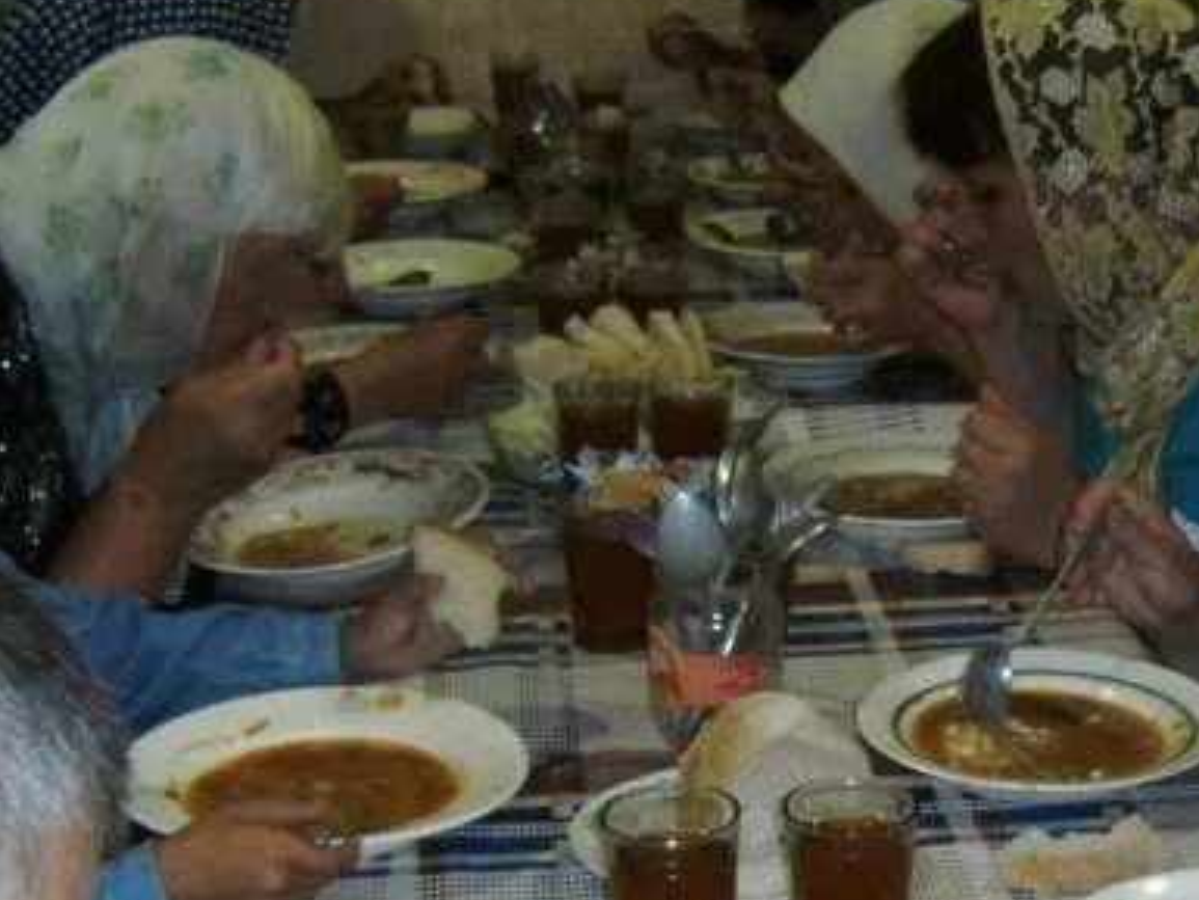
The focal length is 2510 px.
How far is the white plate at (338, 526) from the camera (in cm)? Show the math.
Endpoints: (202, 525), (475, 523)
Real size: about 36.1 cm
Size in the image = sqrt((475 - 202)^2 + (525 - 523)^2) = 273 px
Distance from the camera = focal length * real size / size in the image = 2510 * 36.1 / 273 = 331.9 cm
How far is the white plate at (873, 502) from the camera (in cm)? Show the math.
Endpoints: (782, 492), (957, 493)
Real size: about 24.0 cm
Size in the image = sqrt((957 - 782)^2 + (493 - 492)^2) = 175 px
Distance from the camera = focal length * real size / size in the image = 2510 * 24.0 / 175 = 344.2 cm
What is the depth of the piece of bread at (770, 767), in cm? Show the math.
Endpoints: (743, 857), (864, 752)
Real size: about 14.6 cm
Size in the image = sqrt((864 - 743)^2 + (857 - 752)^2) = 160 px
Distance from the camera = focal length * real size / size in the image = 2510 * 14.6 / 160 = 229.0 cm
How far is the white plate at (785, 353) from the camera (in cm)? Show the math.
Endpoints: (702, 321), (881, 373)
Real size: about 29.7 cm
Size in the image = sqrt((881 - 702)^2 + (373 - 321)^2) = 186 px
Distance from the camera = focal length * real size / size in the image = 2510 * 29.7 / 186 = 400.8 cm
